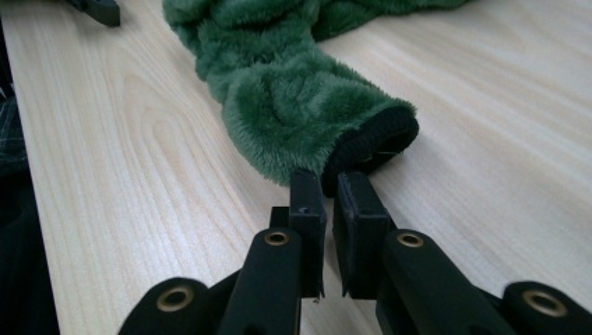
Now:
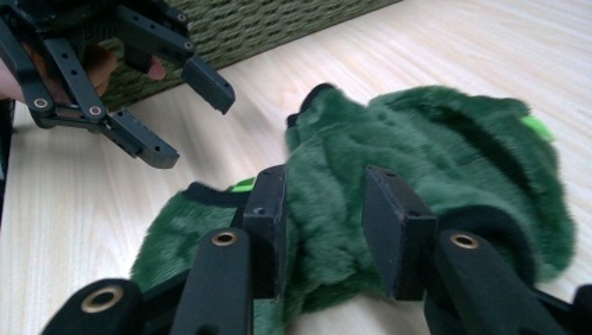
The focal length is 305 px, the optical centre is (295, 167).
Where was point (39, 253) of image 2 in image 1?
[52, 62]
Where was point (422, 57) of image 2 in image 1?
out of view
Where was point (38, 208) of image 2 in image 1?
[40, 36]
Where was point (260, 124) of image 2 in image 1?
out of view
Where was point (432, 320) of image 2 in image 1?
on the gripper
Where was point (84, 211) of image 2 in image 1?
[87, 29]
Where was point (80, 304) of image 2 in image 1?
on the gripper
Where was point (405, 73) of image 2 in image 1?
out of view
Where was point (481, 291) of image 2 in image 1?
on the gripper
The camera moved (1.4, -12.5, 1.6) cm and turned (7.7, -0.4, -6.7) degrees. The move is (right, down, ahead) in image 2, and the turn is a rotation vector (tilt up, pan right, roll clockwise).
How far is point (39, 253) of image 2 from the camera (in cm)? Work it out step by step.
Same point in image 1: (52, 62)
Lens distortion: small
With the camera's turn undone = (52, 62) rotated by (-7.7, 0.4, 6.7) degrees = (76, 81)
Disparity in y = 81 − 253 = -172 px
Pixels from centre = 81 − 167 = -86 px
Depth = (focal length × move down − pixels from centre × move ahead) / disparity = (305 × (-12.5) − (-86) × 1.6) / (-172) = (-3812.5 − (-137.6)) / (-172) = -3674.9 / (-172) = 21.4 cm
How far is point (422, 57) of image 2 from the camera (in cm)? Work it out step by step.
Same point in image 1: out of view, so can't triangulate
Estimated depth ≈ 29.5 cm
